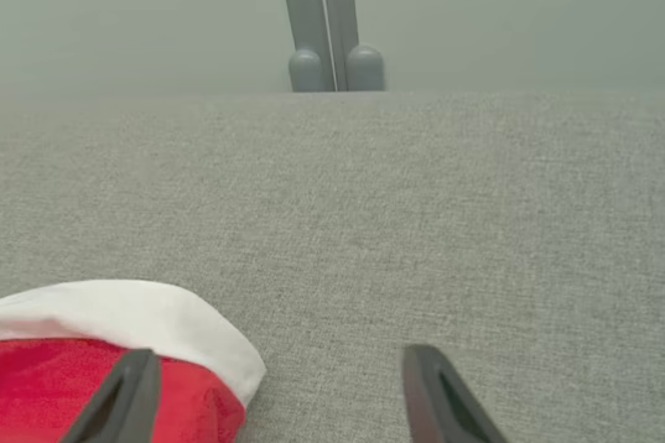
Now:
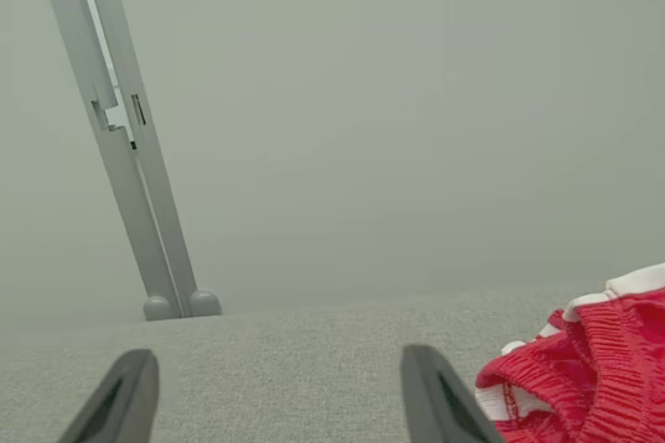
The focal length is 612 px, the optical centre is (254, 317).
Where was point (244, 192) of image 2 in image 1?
out of view
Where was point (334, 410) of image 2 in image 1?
[661, 276]
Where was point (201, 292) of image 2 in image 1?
[362, 48]
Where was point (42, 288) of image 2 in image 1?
[169, 33]
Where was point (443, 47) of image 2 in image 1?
out of view
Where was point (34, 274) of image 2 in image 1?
[160, 13]
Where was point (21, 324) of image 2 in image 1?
[144, 77]
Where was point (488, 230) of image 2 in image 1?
out of view
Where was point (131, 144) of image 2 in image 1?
out of view
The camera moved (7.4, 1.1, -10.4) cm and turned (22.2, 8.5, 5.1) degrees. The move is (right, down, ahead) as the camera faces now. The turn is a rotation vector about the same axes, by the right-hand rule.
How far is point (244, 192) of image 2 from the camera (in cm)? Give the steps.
Same point in image 1: out of view, so can't triangulate
Depth: about 76.1 cm
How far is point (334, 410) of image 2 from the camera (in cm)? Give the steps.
Same point in image 1: (661, 276)
Lens distortion: small
Without the rotation = (661, 276) rotated by (-22.2, -8.5, -5.1) degrees = (558, 482)
Disparity in x = 558 - 334 = 224 px
Pixels from centre = 558 - 254 = 304 px
Depth = (focal length * move right - pixels from centre * move ahead) / disparity = (612 * 7.4 - 304 * (-10.4)) / 224 = (4528.8 - (-3161.6)) / 224 = 7690.4 / 224 = 34.3 cm
